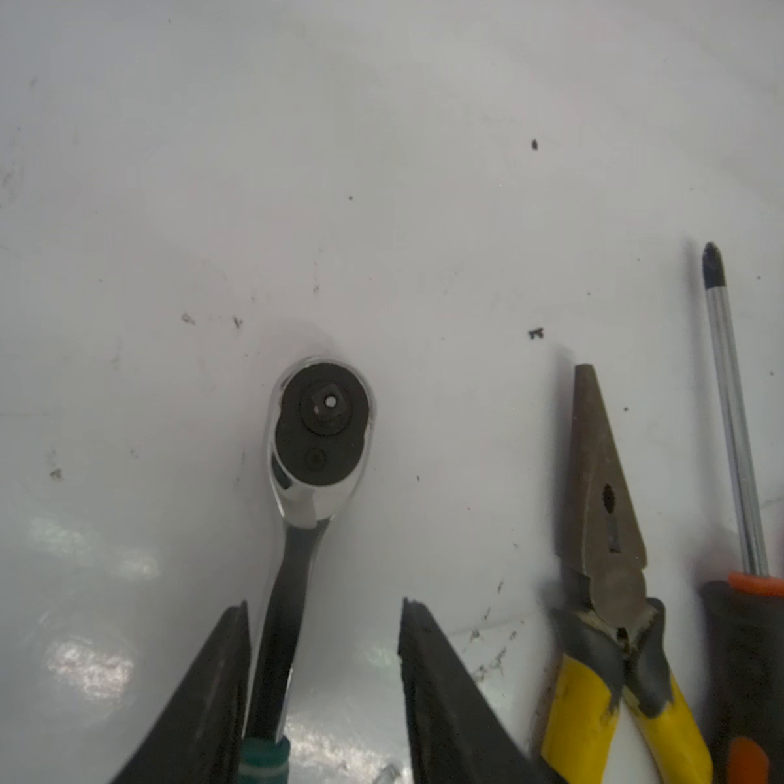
Knock the loose ratchet located at <321, 420> into the black screwdriver located at <731, 420>: which way does the black screwdriver located at <731, 420> go on camera, left or right?
right
If the black screwdriver located at <731, 420> were dragged vertically to the bottom of the photo, would the bottom-right quarter contain it?
yes
